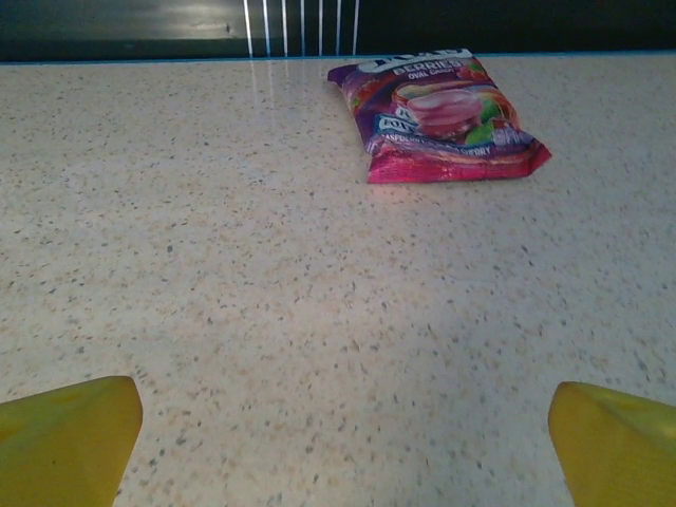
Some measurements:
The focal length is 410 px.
In terms of distance from the camera, by what margin does the spot at pixel (625, 99) exceed the spot at pixel (522, 307)?
16.3 cm
What's the distance between the spot at pixel (522, 307) and the spot at pixel (600, 175)?
15.3 cm
Depth-wise, how much farther is the spot at pixel (39, 117) than the spot at pixel (58, 485)?
25.5 cm
what is distance of the spot at pixel (135, 146) to the camera
30.4 cm
The spot at pixel (542, 66) to the spot at pixel (135, 146), how far?
40.1 cm
What depth would a depth sensor at the camera report for the spot at pixel (600, 175)?
30.3 cm
From the camera, how far is the spot at pixel (542, 66)?
42.6 cm
